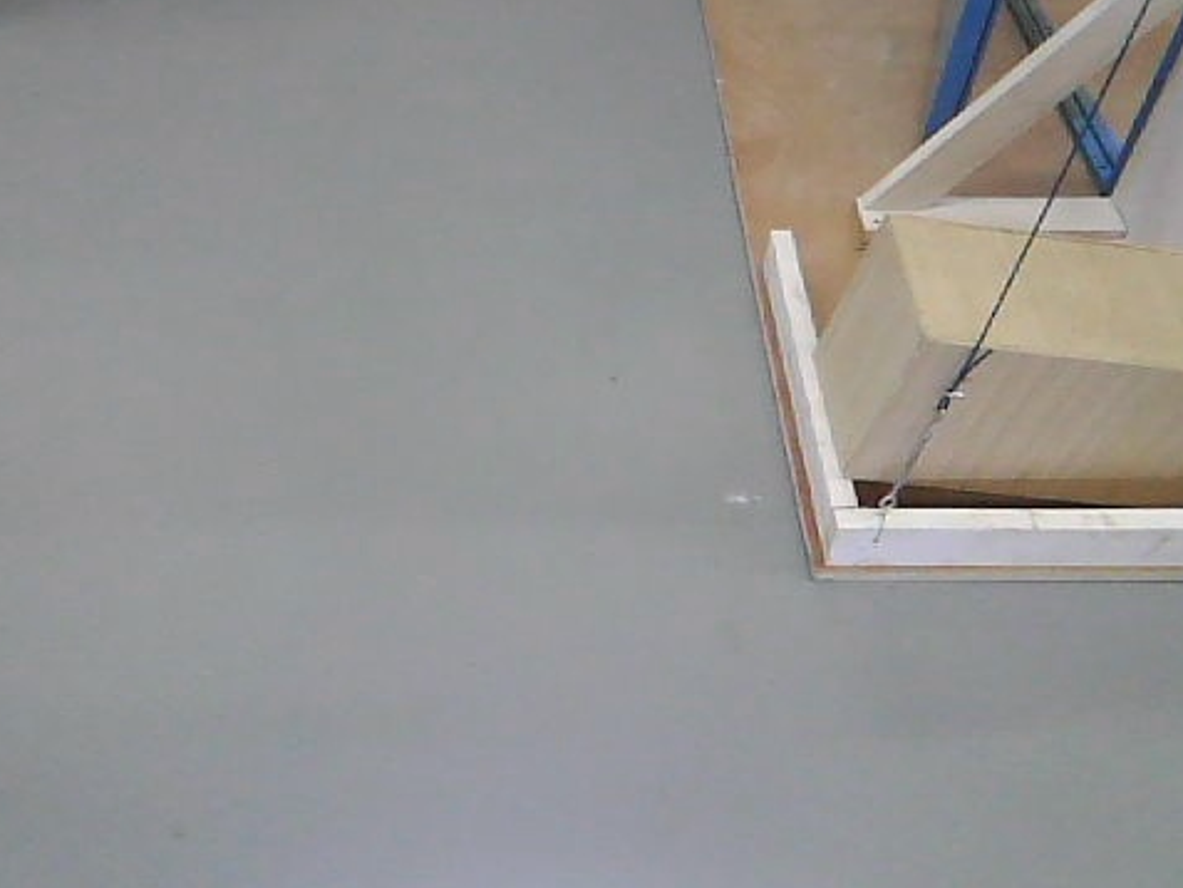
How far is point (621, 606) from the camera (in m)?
1.50
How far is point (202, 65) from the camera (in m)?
2.23
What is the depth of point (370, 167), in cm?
204.2
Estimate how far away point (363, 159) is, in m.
2.05
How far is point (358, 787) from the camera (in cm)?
135.2
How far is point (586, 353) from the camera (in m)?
1.77
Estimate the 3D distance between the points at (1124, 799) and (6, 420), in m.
1.51
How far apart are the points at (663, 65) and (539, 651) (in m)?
1.29
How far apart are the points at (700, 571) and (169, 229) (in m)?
1.06
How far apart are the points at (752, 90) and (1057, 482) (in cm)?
97.5
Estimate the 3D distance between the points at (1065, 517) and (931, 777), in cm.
37.0
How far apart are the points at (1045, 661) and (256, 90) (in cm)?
159.2
